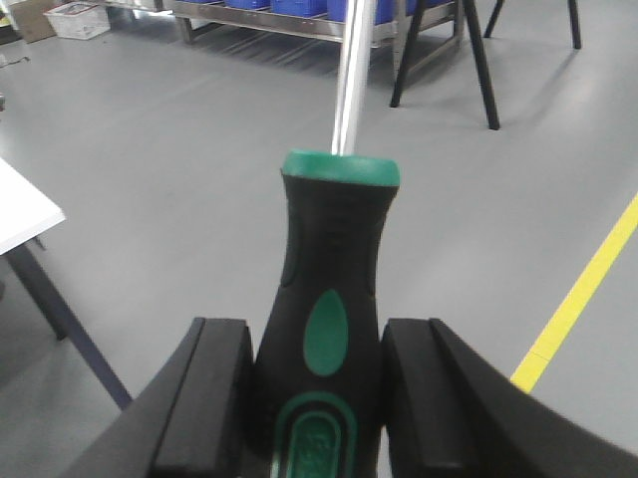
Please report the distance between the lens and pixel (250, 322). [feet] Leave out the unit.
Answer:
5.1
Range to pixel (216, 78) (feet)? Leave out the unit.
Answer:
10.5
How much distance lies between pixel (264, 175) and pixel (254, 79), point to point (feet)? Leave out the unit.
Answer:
3.7
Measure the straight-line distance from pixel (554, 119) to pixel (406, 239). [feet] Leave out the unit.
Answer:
3.4
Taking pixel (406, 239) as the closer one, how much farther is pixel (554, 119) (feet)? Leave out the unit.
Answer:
1.6
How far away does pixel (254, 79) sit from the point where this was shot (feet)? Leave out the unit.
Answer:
10.2
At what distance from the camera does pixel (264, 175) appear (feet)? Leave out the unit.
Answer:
7.2
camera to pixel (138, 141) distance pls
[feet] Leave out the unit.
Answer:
8.7
